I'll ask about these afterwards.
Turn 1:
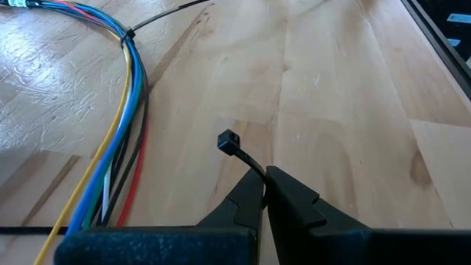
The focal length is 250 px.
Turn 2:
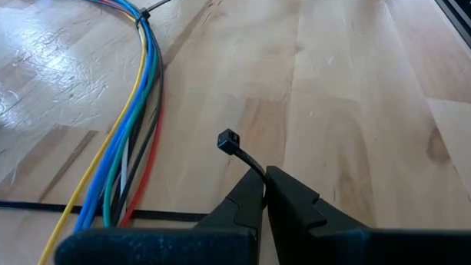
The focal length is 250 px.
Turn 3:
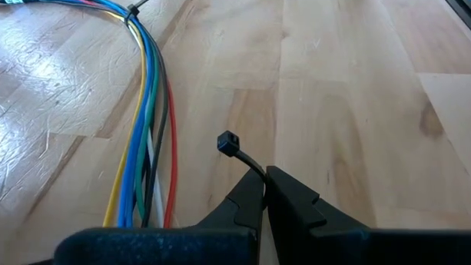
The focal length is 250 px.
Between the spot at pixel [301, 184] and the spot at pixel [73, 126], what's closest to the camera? I'd say the spot at pixel [301, 184].
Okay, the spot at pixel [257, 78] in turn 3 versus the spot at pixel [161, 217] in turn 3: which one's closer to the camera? I'd say the spot at pixel [161, 217] in turn 3.
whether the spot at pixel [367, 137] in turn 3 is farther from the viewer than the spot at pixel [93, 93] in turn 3 no
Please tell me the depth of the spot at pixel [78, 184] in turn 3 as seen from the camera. About 12cm.
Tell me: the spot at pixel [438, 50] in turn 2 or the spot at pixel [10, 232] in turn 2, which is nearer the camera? The spot at pixel [10, 232] in turn 2 is the nearer one.
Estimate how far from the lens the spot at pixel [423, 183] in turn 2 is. Its depth is about 12cm.
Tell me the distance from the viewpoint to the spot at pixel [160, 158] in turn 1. About 14cm.
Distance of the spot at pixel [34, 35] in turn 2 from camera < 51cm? yes
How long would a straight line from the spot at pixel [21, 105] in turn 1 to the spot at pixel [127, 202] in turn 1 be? Estimated: 11cm.
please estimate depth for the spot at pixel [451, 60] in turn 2 It's roughly 19cm from the lens.
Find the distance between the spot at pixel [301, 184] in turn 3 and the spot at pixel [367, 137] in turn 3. Roughly 7cm in a straight line.
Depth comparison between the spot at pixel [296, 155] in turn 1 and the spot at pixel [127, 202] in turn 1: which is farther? The spot at pixel [296, 155] in turn 1 lies farther out.
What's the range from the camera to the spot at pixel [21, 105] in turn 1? About 16cm.
